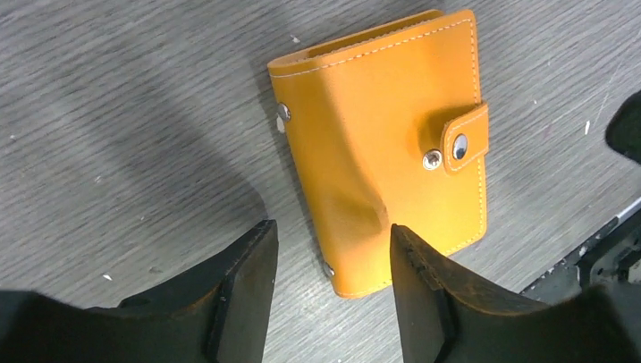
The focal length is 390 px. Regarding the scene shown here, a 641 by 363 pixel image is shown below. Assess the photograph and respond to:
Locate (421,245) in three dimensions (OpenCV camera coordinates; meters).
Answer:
(0.030, 0.019, 0.115)

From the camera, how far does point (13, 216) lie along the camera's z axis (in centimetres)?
11.8

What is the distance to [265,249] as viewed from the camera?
0.122 metres

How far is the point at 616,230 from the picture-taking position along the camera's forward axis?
279mm

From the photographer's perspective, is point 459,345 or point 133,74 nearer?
point 459,345

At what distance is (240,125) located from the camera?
0.445 ft

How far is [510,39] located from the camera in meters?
0.170

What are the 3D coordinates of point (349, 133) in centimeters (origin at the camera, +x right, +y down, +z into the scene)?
(1.0, -1.6, 13.3)

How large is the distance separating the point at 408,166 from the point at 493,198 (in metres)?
0.086

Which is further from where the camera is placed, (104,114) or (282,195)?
(282,195)

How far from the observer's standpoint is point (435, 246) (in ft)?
0.563

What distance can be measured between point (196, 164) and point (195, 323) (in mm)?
80

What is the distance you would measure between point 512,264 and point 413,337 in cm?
17.3

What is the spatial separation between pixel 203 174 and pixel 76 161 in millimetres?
37

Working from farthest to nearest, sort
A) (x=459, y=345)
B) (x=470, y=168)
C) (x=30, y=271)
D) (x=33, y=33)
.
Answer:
1. (x=470, y=168)
2. (x=30, y=271)
3. (x=33, y=33)
4. (x=459, y=345)

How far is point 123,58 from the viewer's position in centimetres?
11.4

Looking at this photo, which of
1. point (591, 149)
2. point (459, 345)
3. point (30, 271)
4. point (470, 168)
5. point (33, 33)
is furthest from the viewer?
point (591, 149)

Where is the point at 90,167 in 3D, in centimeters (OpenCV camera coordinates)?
(-7.1, -0.4, 12.2)

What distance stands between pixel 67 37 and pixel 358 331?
0.580 ft

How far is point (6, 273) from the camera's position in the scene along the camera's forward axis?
0.406ft

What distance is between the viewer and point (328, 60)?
120mm

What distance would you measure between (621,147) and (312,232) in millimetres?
114
